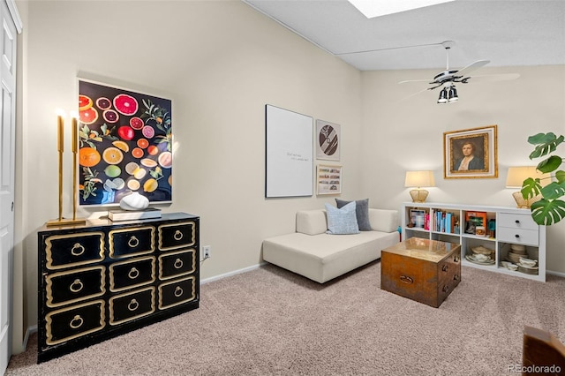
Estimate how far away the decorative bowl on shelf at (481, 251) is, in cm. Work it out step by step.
Endpoints: (470, 249), (494, 251)
True size ≈ 30.7 cm
Size in pixels = √((494 - 470)² + (251 - 249)²) = 24 px
Focal length ≈ 260 px
Depth = focal length · true size / size in pixels = 260 · 30.7 / 24 = 332.6 cm
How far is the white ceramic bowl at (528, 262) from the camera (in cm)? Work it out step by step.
Endpoints: (518, 261), (537, 265)
True size ≈ 21.9 cm
Size in pixels = √((537 - 518)² + (265 - 261)²) = 19 px
Depth = focal length · true size / size in pixels = 260 · 21.9 / 19 = 299.7 cm
